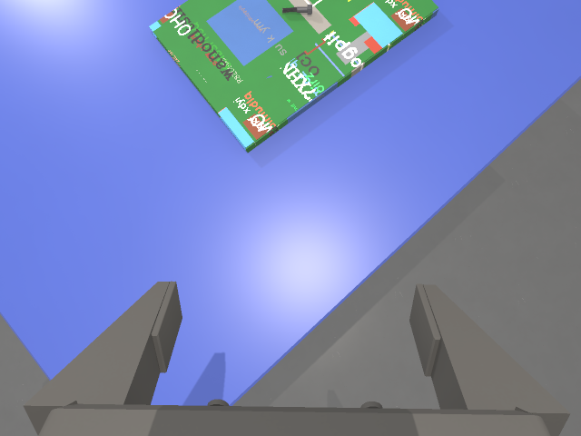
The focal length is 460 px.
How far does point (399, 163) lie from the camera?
1.286 ft

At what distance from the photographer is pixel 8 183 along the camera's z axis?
395 mm

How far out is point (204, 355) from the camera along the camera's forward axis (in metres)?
0.362

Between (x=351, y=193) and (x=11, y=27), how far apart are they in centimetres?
35.0

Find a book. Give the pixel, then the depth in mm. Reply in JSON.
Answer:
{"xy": [280, 53], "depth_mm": 404}

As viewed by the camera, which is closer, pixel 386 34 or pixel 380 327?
pixel 386 34

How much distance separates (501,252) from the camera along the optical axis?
49.59 inches

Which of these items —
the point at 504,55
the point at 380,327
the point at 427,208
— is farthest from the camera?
the point at 380,327

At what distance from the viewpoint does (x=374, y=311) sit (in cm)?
123.3

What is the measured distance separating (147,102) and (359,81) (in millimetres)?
190

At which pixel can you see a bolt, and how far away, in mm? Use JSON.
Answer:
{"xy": [300, 9], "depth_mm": 406}

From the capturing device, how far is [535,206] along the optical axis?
1284 millimetres

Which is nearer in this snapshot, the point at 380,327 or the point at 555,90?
the point at 555,90

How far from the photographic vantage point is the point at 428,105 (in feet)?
1.320

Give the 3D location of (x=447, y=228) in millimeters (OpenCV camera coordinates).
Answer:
(435, 29, 1276)

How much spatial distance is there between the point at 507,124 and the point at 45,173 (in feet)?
1.315

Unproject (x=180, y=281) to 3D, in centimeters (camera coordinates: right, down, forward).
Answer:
(-9.0, 5.1, 37.4)

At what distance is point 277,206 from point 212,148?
7.6 cm

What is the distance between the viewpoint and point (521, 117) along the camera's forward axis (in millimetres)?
398
